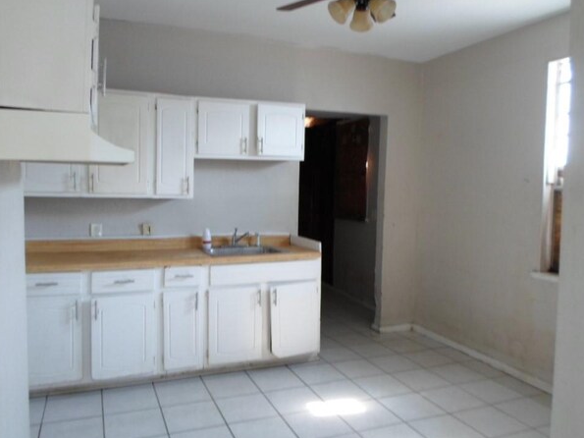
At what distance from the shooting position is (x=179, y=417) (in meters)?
2.84

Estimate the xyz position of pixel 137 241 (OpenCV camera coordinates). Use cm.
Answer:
(-121, 17, 371)

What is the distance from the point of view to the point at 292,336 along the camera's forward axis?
3.65 m

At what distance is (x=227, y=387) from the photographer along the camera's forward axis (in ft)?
10.8

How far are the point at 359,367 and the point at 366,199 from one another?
2185 mm

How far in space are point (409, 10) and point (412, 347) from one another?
2.75 m

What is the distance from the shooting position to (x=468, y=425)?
2.83 meters

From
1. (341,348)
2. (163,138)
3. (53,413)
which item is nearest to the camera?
(53,413)

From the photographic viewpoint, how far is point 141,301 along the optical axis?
3.21m

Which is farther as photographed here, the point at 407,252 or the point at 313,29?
the point at 407,252

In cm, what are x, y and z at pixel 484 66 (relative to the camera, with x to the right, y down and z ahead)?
(157, -125, 387)

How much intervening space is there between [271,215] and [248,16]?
1.64 metres

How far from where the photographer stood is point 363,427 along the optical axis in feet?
9.11

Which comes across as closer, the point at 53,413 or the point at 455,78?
the point at 53,413

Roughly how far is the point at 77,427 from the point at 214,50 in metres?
2.87

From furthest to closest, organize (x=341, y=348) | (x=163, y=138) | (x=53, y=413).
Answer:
(x=341, y=348) → (x=163, y=138) → (x=53, y=413)

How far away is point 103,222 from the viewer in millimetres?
3627

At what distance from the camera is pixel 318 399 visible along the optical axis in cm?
314

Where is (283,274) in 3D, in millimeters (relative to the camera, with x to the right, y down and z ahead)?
(-68, 424, 3623)

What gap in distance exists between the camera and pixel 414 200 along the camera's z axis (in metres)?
4.66

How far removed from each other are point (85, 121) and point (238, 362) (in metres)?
2.68

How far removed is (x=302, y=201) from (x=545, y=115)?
379 centimetres
